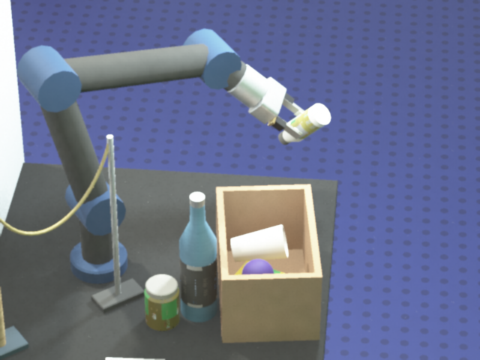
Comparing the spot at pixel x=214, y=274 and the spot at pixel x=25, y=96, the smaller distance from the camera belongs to the spot at pixel x=214, y=274.
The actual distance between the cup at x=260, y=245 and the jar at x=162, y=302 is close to 0.24m.
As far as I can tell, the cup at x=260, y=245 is 3.75m from the camera.
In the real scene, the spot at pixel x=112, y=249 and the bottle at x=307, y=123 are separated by 0.53m, point to point.
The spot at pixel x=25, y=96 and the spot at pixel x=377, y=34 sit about 1.15m from each other.
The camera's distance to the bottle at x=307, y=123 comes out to 3.93m.
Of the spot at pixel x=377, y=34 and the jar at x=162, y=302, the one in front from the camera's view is the jar at x=162, y=302.
